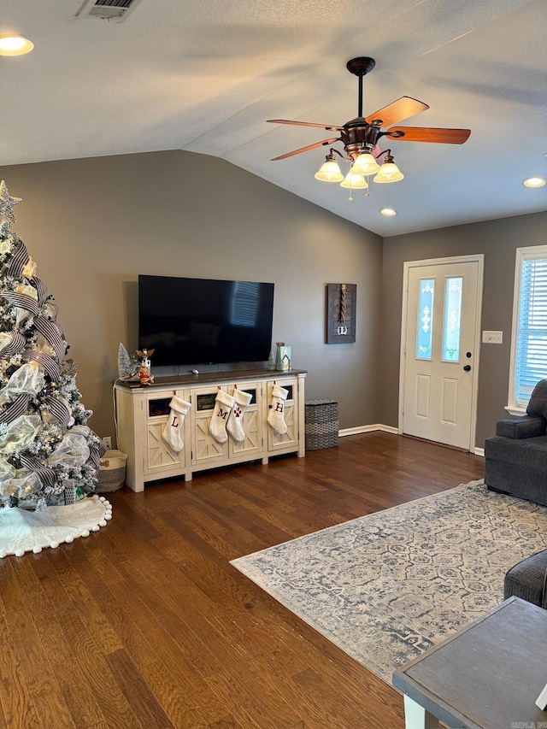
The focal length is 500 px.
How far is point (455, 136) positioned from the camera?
8.46 feet

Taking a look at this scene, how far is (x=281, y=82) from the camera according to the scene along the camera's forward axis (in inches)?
121

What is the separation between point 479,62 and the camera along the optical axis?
280 cm

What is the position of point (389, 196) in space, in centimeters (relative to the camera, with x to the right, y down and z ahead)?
(115, -166, 499)

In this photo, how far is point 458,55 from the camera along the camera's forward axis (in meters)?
2.76

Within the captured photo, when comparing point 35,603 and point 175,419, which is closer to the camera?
point 35,603

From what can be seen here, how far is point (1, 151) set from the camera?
339 centimetres

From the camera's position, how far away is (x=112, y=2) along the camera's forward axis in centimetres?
178

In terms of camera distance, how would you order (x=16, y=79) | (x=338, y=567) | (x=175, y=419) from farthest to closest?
1. (x=175, y=419)
2. (x=338, y=567)
3. (x=16, y=79)

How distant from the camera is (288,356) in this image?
5.17 m

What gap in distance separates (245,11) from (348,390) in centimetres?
450

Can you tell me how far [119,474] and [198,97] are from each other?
2.85 m

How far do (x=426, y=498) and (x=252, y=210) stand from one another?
3.21 meters

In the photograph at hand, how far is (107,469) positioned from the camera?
4035 mm

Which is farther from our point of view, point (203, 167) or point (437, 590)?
point (203, 167)

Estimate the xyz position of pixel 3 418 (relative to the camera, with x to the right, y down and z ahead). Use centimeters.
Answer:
(-162, 32, 303)

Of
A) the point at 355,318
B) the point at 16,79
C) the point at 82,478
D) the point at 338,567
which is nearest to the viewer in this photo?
the point at 16,79

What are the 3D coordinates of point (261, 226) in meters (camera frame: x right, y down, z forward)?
(-0.12, -1.44, 5.23)

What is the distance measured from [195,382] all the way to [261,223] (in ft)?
6.27

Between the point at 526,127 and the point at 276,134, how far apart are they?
6.04 ft

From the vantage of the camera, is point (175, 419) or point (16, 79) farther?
point (175, 419)

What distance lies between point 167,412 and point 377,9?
314 cm

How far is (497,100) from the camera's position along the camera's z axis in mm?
3129
